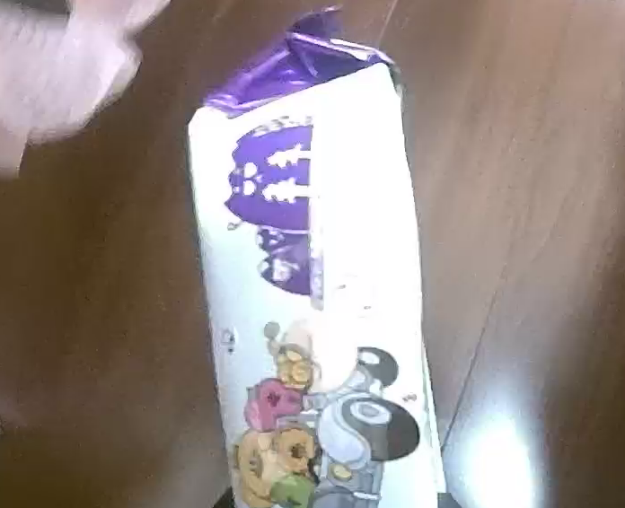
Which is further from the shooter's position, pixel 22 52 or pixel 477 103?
pixel 477 103

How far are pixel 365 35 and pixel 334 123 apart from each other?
0.45 metres

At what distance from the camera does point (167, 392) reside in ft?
1.63

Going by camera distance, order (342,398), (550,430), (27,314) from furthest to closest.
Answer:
(27,314) > (550,430) > (342,398)

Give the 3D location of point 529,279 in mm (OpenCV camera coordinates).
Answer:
(157, 16, 467)

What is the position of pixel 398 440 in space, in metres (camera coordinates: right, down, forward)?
(0.013, 0.029, 0.100)

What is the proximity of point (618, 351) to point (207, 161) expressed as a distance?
41.1cm

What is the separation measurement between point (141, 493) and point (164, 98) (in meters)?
0.33

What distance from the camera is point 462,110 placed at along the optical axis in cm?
50.5

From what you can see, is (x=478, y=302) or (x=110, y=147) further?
(x=110, y=147)

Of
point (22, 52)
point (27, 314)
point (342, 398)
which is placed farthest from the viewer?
point (27, 314)

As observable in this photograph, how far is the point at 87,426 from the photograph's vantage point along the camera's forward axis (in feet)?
1.65

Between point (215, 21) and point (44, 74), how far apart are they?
0.43 meters

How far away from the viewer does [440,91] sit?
512 mm

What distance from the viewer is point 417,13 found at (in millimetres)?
532

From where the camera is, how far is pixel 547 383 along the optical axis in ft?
1.47

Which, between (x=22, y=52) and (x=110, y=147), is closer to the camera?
(x=22, y=52)

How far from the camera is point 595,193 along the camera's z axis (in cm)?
47.3

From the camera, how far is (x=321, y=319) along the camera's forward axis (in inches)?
4.20

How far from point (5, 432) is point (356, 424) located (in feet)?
1.68

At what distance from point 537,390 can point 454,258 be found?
4.45 inches

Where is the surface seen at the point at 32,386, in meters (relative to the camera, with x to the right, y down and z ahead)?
(-0.237, 0.105, 0.521)

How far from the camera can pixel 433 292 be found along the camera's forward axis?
477 millimetres
